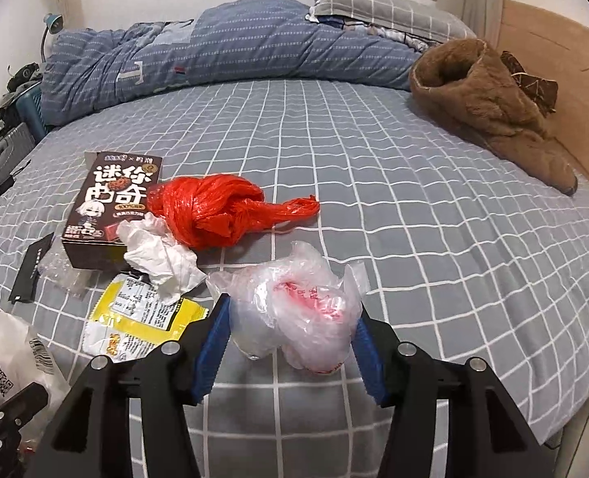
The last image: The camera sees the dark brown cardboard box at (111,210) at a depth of 19.4 cm.
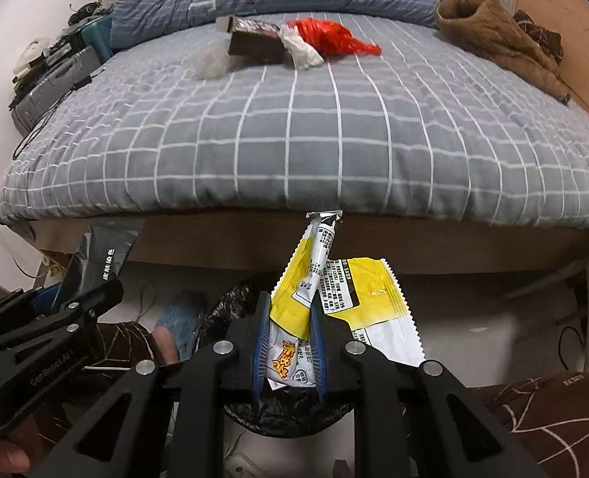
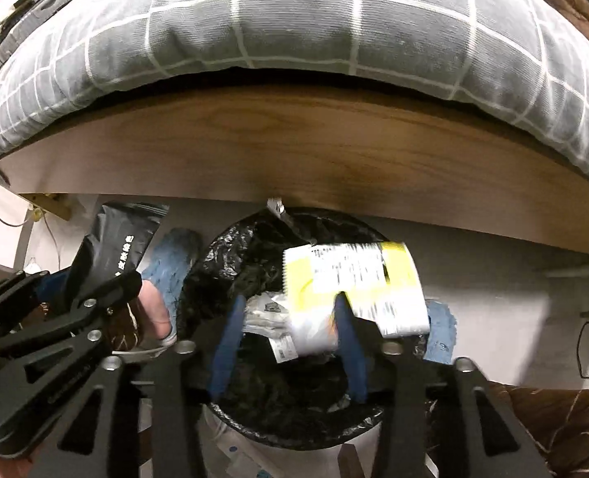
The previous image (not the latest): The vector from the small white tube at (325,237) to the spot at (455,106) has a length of 29.3 cm.
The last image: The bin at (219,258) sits 27.6 cm from the camera.
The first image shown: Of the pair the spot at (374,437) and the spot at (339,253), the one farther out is the spot at (339,253).
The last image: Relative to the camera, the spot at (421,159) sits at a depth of 16.5 cm.
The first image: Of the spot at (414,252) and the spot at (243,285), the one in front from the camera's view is the spot at (243,285).
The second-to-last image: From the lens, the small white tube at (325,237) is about 11.8 cm away.
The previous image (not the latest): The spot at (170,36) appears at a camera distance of 69.4 cm.
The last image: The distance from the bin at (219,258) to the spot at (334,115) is 19.8 cm.
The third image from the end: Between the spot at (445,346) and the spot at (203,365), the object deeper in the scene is the spot at (445,346).
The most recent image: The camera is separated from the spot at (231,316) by 9.8 cm.
